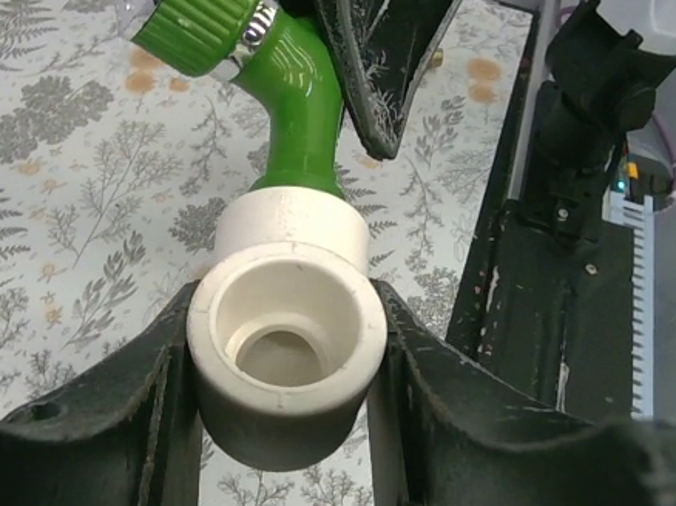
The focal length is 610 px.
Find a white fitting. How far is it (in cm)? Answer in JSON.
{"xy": [284, 317], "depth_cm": 12.3}
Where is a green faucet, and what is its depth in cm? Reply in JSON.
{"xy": [195, 5], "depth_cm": 15.9}
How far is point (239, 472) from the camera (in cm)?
38.7
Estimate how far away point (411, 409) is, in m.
0.083
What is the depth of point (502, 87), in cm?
63.8
